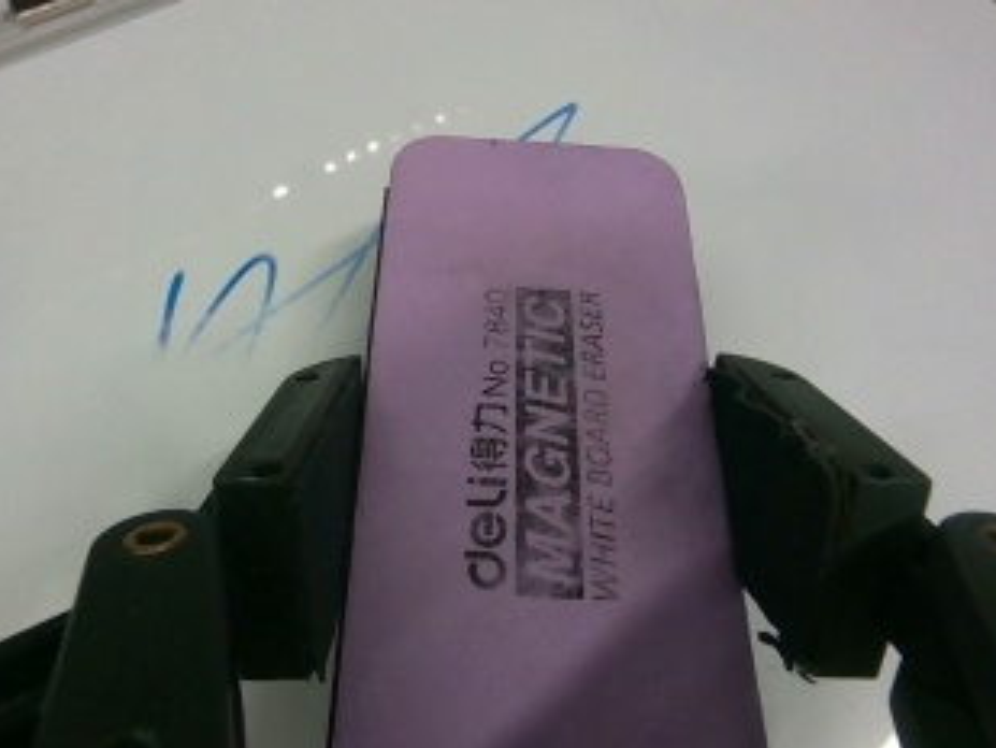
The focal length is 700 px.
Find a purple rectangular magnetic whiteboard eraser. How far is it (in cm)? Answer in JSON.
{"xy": [549, 639], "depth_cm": 7.7}
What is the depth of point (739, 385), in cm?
8.7
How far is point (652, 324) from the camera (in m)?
0.096
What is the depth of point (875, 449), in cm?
7.1
